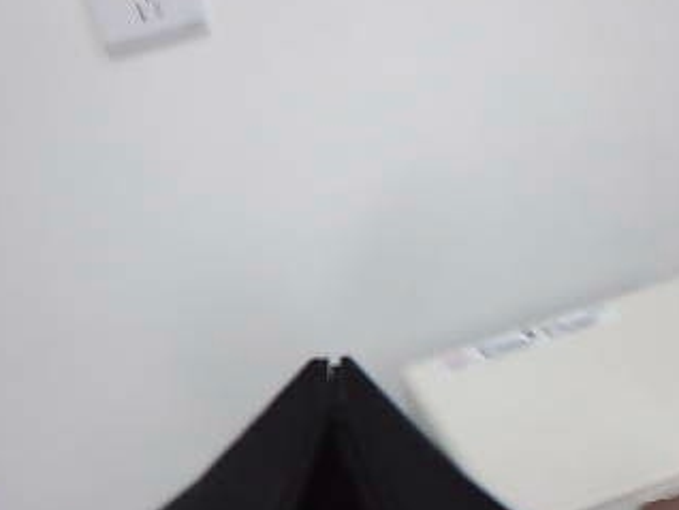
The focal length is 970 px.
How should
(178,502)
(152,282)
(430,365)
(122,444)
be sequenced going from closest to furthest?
(178,502)
(430,365)
(152,282)
(122,444)

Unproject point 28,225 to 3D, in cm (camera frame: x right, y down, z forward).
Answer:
(-25.9, -2.5, 80.6)

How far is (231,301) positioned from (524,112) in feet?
1.046

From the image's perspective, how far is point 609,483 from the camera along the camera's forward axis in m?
0.595

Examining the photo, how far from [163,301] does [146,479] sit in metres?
0.186

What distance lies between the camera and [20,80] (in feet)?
2.487

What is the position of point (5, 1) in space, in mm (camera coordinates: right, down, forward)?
(-256, -195, 733)

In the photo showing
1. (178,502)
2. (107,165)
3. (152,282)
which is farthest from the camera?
(152,282)

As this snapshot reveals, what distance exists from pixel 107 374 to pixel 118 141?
219mm

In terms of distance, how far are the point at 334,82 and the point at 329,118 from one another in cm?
3.2

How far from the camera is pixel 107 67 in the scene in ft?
2.530

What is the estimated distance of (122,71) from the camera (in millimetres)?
775

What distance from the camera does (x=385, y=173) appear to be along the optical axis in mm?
872

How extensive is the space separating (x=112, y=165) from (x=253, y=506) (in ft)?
2.434

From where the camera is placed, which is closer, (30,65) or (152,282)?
(30,65)

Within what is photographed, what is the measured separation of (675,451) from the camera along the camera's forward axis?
1.994 ft

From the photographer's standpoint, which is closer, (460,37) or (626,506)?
(626,506)

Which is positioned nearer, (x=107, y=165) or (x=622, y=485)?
(x=622, y=485)

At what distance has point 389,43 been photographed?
825mm

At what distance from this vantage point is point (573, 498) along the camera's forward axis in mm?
591

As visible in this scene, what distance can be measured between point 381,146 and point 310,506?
767 mm

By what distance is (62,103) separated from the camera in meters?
0.773

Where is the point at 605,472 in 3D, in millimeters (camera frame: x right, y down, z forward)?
(162, 132, 603)
